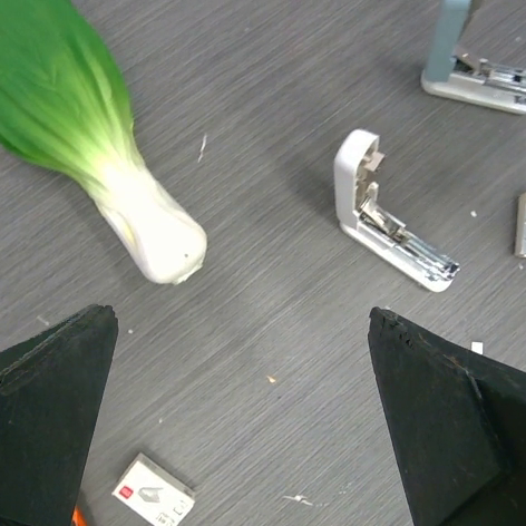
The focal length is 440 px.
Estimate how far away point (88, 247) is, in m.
0.34
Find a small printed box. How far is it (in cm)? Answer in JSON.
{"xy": [156, 495], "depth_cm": 31.5}
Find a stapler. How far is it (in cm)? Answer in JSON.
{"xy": [372, 226], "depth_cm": 33.8}
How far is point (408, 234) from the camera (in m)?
0.34
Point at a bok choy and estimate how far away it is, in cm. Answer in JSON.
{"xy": [45, 77], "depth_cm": 28.8}
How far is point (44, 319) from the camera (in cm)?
33.6
